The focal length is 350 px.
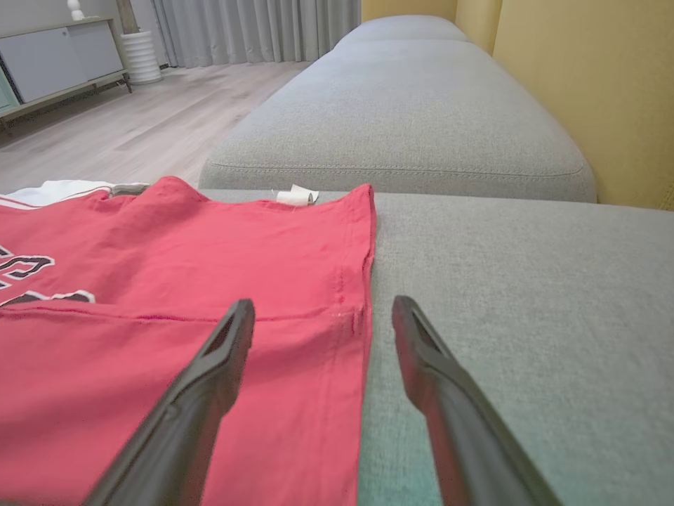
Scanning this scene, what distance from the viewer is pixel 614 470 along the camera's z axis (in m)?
0.118

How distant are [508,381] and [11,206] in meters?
0.381

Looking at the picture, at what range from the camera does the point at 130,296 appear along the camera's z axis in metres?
0.187

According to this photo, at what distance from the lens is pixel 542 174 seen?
439 mm

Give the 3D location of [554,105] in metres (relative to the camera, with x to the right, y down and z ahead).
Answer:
(0.395, -0.266, 0.662)

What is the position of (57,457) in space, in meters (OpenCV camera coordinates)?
(-0.102, 0.075, 0.113)

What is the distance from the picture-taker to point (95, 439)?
11.9 centimetres

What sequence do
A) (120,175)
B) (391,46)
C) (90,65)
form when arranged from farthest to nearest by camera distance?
(90,65)
(120,175)
(391,46)

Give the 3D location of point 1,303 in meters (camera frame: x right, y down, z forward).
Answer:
(-0.189, 0.028, 0.179)

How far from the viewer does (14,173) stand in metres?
1.424

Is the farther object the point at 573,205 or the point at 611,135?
the point at 611,135

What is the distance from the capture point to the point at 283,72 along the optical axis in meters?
2.852

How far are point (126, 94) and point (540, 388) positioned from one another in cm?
314.4

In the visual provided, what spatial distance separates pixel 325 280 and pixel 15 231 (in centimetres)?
24.8

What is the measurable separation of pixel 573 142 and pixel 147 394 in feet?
1.976

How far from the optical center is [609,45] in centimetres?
51.0

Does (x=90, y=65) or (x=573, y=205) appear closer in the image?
(x=573, y=205)

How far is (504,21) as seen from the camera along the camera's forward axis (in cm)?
113.9

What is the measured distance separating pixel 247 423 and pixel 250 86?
107.17 inches

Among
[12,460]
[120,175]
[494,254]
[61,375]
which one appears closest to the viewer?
[12,460]

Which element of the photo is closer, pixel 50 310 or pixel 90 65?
pixel 50 310

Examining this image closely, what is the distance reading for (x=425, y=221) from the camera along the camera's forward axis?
0.869 ft

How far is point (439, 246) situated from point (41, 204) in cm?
32.7
